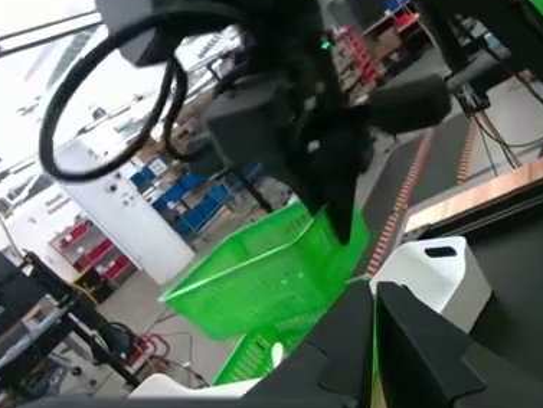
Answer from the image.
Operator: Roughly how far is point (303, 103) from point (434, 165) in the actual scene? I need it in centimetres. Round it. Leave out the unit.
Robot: 295
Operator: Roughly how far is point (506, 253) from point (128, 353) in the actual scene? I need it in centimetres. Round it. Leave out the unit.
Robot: 323
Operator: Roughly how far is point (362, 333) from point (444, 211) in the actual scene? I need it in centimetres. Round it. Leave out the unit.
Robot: 81
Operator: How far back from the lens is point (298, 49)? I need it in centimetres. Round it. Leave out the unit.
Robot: 29
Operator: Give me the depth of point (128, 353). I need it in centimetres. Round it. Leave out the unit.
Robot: 339
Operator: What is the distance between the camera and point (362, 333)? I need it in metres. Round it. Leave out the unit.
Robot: 0.07
